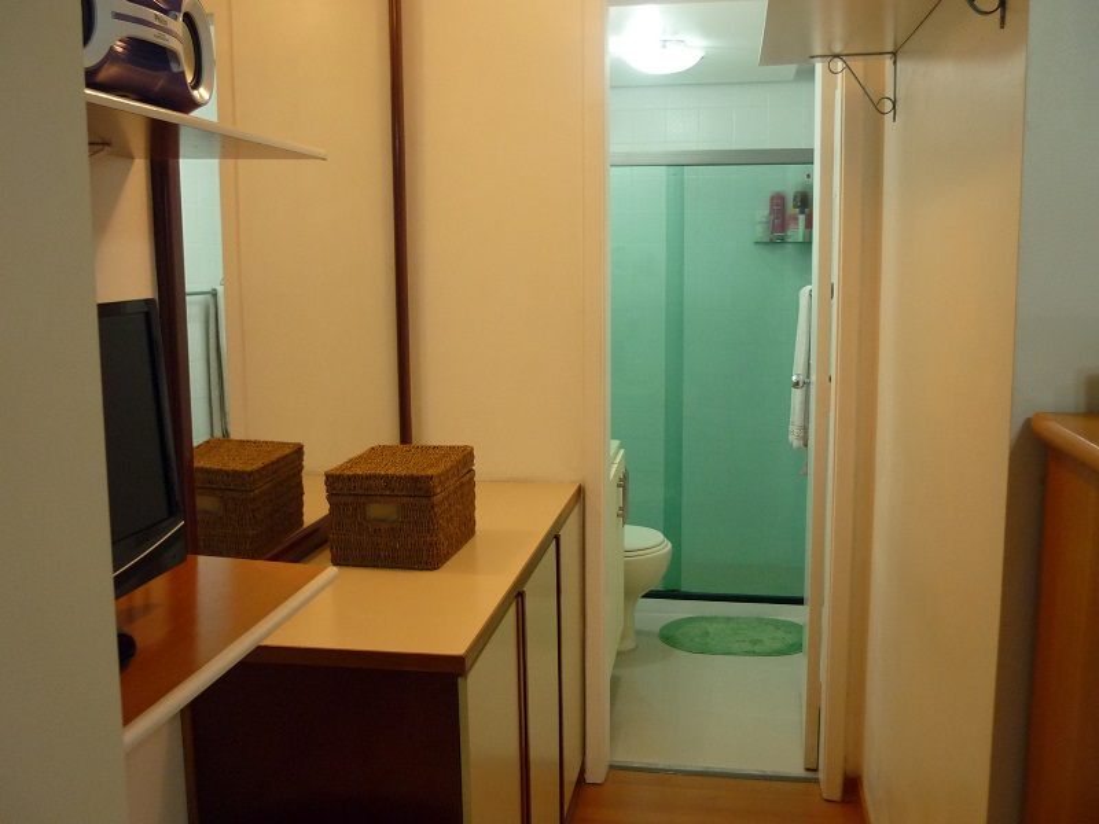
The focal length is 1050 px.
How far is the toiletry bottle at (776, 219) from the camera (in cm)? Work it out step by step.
Edges: (778, 191), (777, 241)
Real size ~ 22.2 cm
Size in pixels = sqrt((778 - 777)**2 + (241 - 191)**2) = 50 px
Depth = focal length * real size / size in pixels = 1050 * 22.2 / 50 = 466.2 cm
